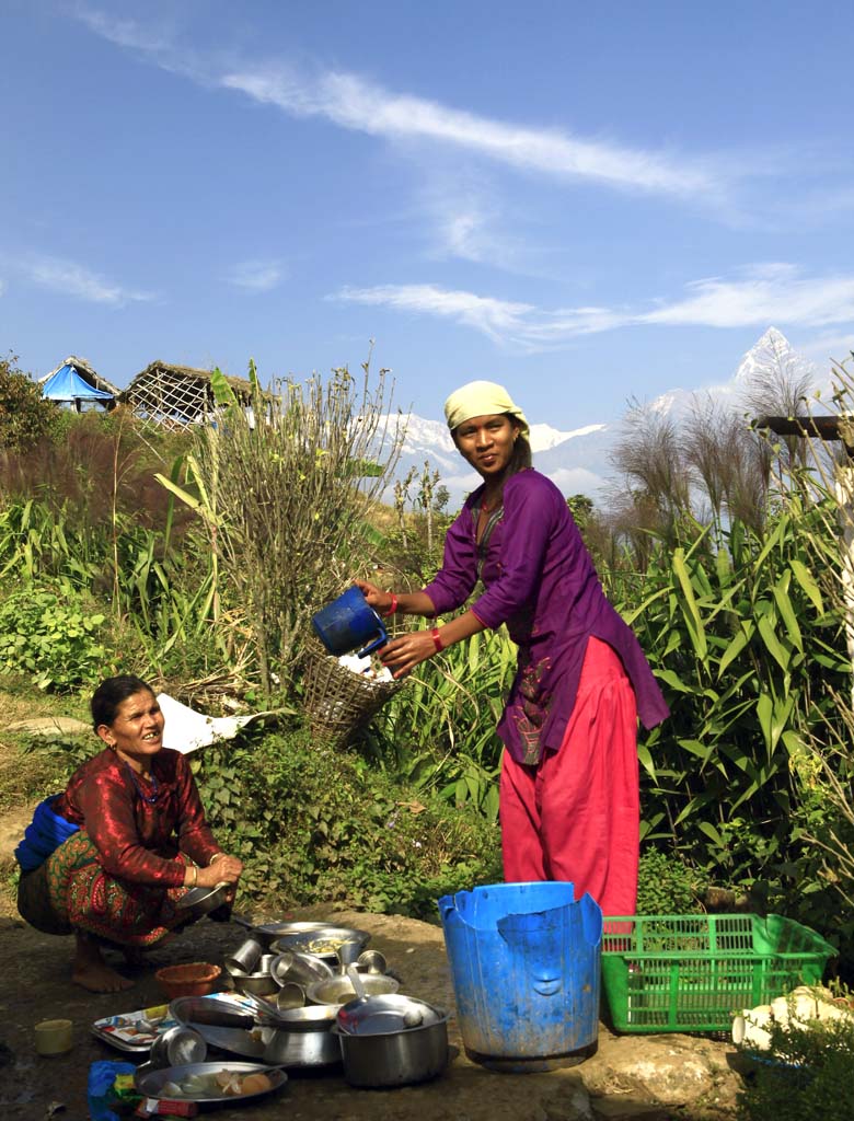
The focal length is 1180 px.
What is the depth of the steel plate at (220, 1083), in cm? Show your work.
Endpoints: (136, 1083), (285, 1083)
True span: about 36.8 cm
Span in the image = 285 - 136 = 149 px
Depth = focal length * true span / span in the image = 1180 * 36.8 / 149 = 291.4 cm
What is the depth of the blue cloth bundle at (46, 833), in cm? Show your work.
Endpoints: (21, 872), (74, 823)
True span: about 24.3 cm
Span in the image = sqrt((74 - 21)^2 + (872 - 823)^2) = 72 px
Depth = focal length * true span / span in the image = 1180 * 24.3 / 72 = 398.2 cm
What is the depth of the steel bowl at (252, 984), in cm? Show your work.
Endpoints: (233, 988), (277, 987)
True span: about 13.2 cm
Span in the image = sqrt((277 - 233)^2 + (988 - 987)^2) = 44 px
Depth = focal length * true span / span in the image = 1180 * 13.2 / 44 = 354.0 cm
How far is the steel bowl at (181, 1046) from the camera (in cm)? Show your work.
Endpoints: (150, 1048), (207, 1048)
True span: about 14.6 cm
Span in the image = 207 - 150 = 57 px
Depth = focal length * true span / span in the image = 1180 * 14.6 / 57 = 302.2 cm
